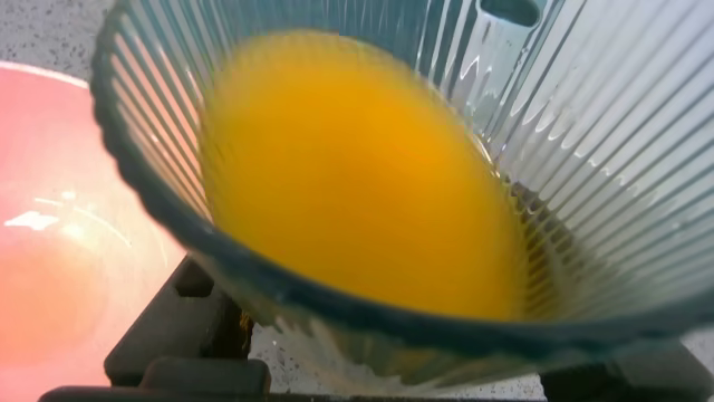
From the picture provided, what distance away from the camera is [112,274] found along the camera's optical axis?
0.557ft

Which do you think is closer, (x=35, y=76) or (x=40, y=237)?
(x=35, y=76)

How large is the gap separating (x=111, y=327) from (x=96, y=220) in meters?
0.050

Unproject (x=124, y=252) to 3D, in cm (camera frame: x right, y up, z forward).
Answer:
(-10.9, -2.3, 17.1)

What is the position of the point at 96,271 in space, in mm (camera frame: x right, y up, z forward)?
(-120, -31, 167)

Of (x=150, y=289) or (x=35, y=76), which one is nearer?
(x=35, y=76)

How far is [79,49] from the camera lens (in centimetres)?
21.5

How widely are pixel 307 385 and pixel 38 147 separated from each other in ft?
0.562

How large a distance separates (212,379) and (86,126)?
0.481 ft

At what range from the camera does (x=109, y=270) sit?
169mm

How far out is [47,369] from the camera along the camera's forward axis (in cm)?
15.3

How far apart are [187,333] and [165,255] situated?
0.383 ft

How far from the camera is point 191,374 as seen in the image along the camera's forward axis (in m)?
0.061

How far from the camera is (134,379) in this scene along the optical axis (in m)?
0.062

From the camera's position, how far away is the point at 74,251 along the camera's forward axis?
6.45 inches

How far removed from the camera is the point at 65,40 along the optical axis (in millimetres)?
213

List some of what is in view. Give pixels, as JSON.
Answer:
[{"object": "liquid", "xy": [357, 179]}]
